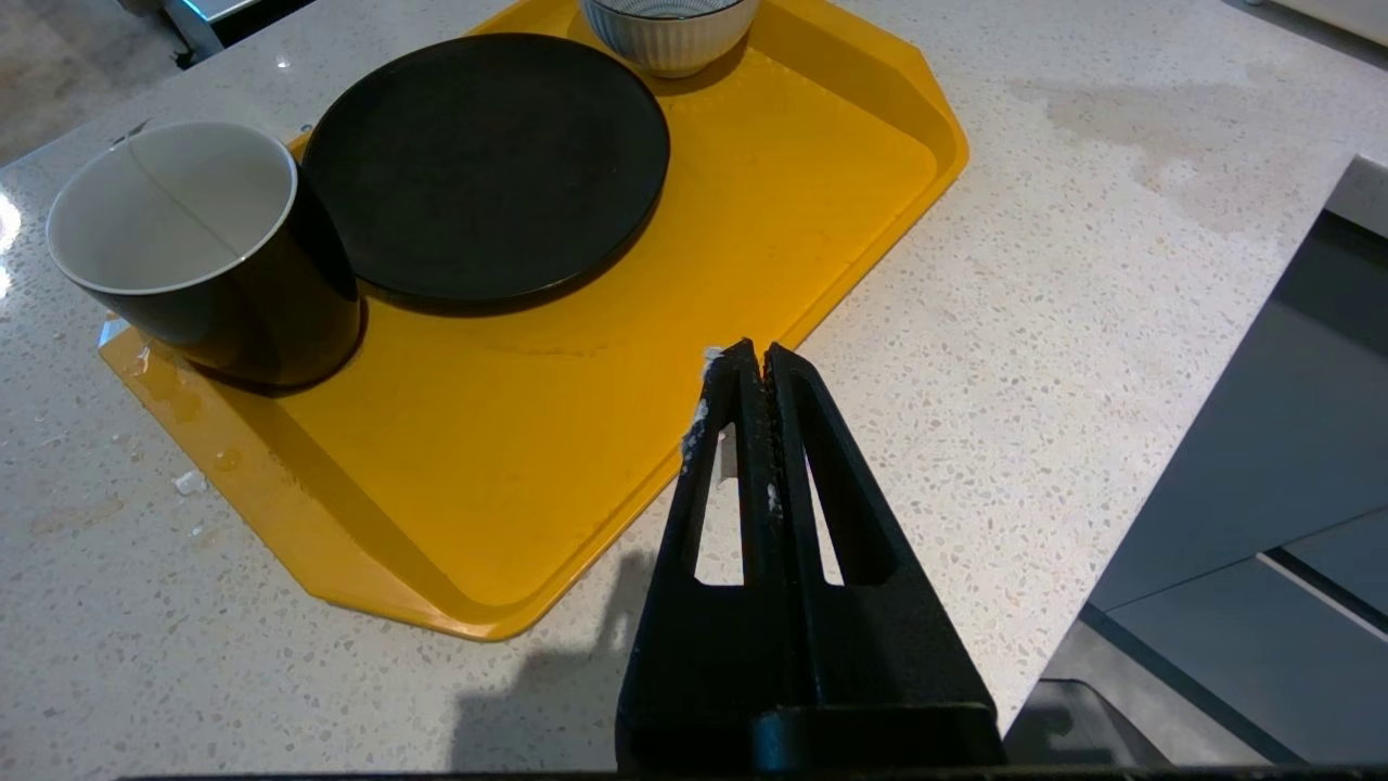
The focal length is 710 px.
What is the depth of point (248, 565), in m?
0.306
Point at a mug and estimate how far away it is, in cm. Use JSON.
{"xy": [195, 242], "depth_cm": 31.1}
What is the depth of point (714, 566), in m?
0.309
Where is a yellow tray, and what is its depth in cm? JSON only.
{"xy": [436, 481], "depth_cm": 32.5}
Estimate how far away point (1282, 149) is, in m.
0.433
